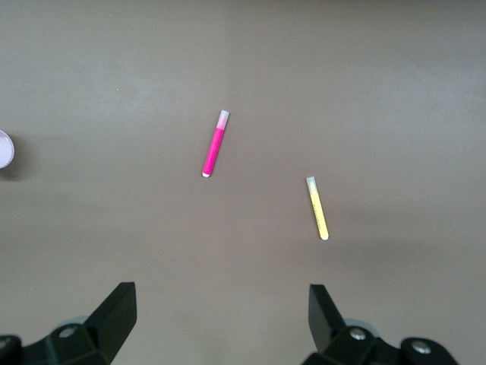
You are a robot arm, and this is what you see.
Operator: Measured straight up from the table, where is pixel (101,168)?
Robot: 0.0 cm
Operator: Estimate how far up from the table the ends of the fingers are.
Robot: 43.4 cm
